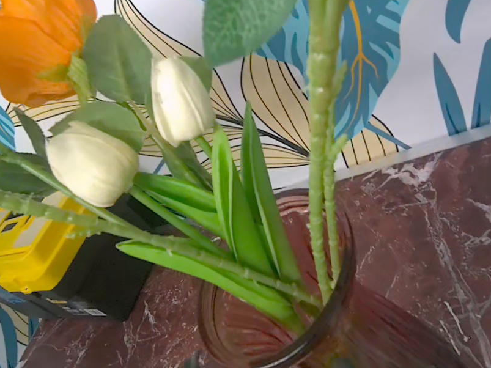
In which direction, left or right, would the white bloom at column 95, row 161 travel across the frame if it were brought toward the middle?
right
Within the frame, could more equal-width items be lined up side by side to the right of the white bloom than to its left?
yes
